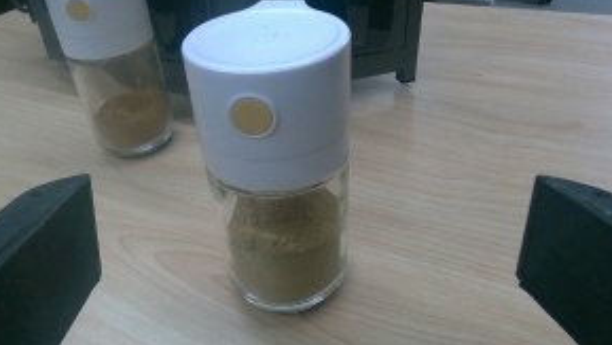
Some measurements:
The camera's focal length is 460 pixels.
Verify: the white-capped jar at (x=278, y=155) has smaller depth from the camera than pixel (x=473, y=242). Yes
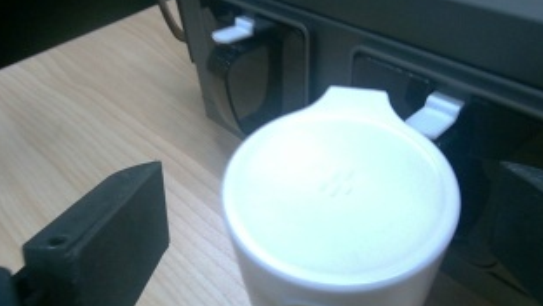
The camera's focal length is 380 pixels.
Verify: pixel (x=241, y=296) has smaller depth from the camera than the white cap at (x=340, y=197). No
